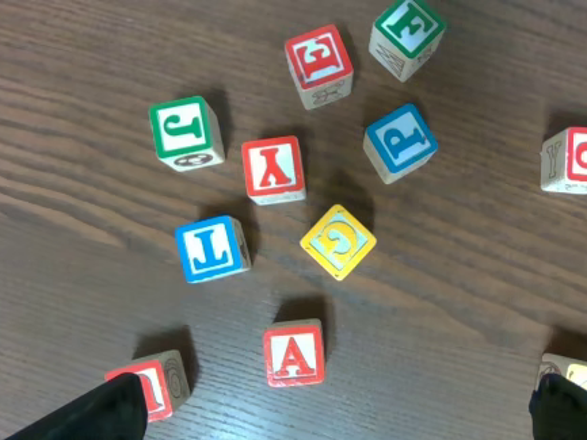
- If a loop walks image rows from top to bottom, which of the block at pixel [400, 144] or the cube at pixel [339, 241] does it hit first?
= the block
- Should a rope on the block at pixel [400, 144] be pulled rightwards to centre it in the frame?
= no
